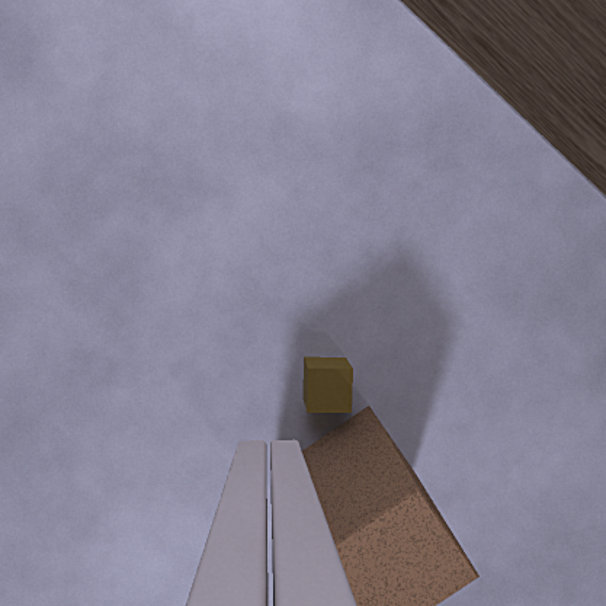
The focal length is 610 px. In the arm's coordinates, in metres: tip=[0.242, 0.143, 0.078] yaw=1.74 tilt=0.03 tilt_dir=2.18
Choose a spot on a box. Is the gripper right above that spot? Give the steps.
Box: pixel (384, 519)
Where the gripper would land: (258, 323)
Gap right in the image ~ 0.044 m
Gap up in the image ~ -0.055 m
Image right, in the arm's axes = (cos(yaw), sin(yaw)) = (cos(1.74), sin(1.74)) = (-0.168, 0.986)
Image up, in the arm's axes = (-sin(yaw), cos(yaw)) = (-0.986, -0.168)
Move = gap right * image right + gap up * image up = 0.044 * (-0.168, 0.986) + (-0.055) * (-0.986, -0.168) = (0.047, 0.053) m
New position = tip + move = (0.242, 0.143) + (0.047, 0.053) = (0.289, 0.196) m
Length of the move = sqrt(0.047**2 + 0.053**2) = 0.071 m
Lined up (within 0.02 m)? 0.071 >= 0.02, so no
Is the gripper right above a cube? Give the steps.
Cube: pixel (327, 385)
Where the gripper would land: (258, 323)
Gap right in the image ~ 0.033 m
Gap up in the image ~ -0.027 m
Image right, in the arm's axes = (cos(yaw), sin(yaw)) = (cos(1.74), sin(1.74)) = (-0.168, 0.986)
Image up, in the arm's axes = (-sin(yaw), cos(yaw)) = (-0.986, -0.168)
Move = gap right * image right + gap up * image up = 0.033 * (-0.168, 0.986) + (-0.027) * (-0.986, -0.168) = (0.021, 0.037) m
New position = tip + move = (0.242, 0.143) + (0.021, 0.037) = (0.263, 0.180) m
Length of the move = sqrt(0.021**2 + 0.037**2) = 0.043 m
Lined up (within 0.02 m)? 0.043 >= 0.02, so no
